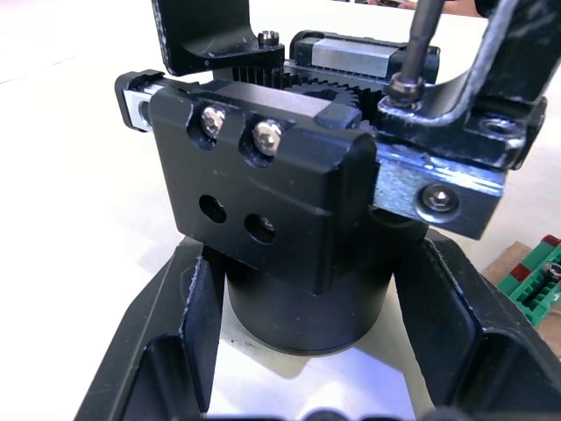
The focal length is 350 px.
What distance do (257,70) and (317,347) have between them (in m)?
0.070

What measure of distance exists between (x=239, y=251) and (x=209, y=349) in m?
0.023

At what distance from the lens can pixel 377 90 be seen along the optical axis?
70mm

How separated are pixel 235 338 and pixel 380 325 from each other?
4.2cm

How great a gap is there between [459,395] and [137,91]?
89mm

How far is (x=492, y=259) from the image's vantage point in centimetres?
12.2

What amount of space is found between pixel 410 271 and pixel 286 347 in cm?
3.7

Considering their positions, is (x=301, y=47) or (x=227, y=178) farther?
(x=301, y=47)

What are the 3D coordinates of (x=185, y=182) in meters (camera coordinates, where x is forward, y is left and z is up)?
(0.064, 0.018, 0.004)

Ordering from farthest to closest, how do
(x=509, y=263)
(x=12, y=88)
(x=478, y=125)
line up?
(x=12, y=88) → (x=509, y=263) → (x=478, y=125)

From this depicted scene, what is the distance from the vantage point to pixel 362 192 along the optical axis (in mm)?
56

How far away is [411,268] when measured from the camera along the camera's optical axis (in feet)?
0.256

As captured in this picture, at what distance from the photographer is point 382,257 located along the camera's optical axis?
7.0 cm

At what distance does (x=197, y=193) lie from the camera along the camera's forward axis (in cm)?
6.4

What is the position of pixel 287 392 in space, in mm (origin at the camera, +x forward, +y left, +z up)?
(86, -2, -47)

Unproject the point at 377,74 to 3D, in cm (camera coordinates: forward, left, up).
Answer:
(7.4, -2.1, 2.8)

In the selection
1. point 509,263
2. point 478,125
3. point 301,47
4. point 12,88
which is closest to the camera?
point 478,125

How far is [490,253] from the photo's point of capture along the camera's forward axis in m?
0.124

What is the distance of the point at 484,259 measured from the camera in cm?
12.2

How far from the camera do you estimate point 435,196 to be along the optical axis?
0.055m

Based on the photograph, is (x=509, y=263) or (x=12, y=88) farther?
(x=12, y=88)
